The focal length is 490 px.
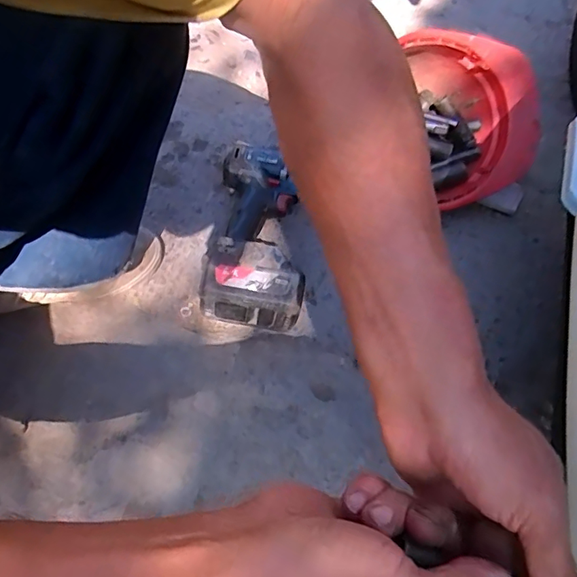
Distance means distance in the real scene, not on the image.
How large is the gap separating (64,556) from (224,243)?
35.9cm

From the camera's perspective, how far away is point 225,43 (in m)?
0.767

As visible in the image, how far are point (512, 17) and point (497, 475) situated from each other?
93.1 centimetres

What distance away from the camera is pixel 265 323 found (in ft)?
1.874

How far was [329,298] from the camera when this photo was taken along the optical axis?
61.8 centimetres

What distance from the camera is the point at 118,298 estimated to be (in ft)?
1.931

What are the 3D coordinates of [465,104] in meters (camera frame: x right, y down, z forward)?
(0.244, -0.261, 0.681)

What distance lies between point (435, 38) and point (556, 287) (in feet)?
1.135

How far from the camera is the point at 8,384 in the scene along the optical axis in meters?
0.535

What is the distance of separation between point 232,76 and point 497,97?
0.398 metres

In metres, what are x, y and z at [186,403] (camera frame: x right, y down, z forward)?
(-0.116, 0.124, 0.552)

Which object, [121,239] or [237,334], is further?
[237,334]

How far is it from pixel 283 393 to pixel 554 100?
2.178ft

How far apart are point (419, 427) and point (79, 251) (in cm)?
32.7

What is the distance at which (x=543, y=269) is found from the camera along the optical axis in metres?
0.645

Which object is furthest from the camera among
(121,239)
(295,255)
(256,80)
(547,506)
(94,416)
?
(256,80)

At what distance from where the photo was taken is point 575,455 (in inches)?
13.76

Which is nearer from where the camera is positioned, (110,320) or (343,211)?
(343,211)

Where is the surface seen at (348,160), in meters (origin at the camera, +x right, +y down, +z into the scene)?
(0.033, -0.073, 0.273)

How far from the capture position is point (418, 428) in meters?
0.273

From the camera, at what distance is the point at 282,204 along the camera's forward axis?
24.52 inches

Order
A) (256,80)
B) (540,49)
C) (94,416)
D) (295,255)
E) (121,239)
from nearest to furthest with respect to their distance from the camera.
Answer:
(121,239) → (94,416) → (295,255) → (256,80) → (540,49)

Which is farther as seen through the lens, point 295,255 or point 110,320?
point 295,255
